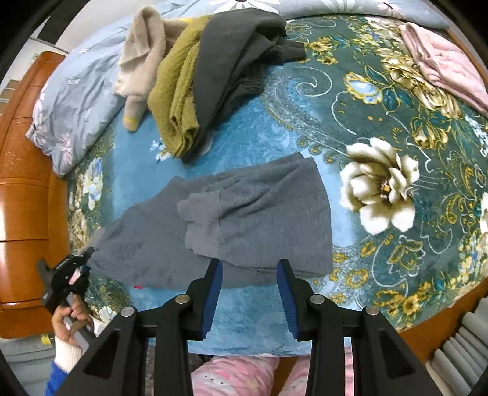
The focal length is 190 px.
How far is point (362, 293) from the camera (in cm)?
24.1
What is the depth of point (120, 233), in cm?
39.0
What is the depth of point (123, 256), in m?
0.378
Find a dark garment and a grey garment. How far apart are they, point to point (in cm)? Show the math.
Dark garment: pixel (236, 77), depth ≈ 26.5 cm
Grey garment: pixel (261, 217), depth ≈ 29.4 cm
Difference across the image ≈ 24.5 cm
Depth difference = 29.4 − 26.5 = 2.9 cm
Total distance = √(difference across the image² + depth difference²) = √(24.5² + 2.9²) = 24.7 cm
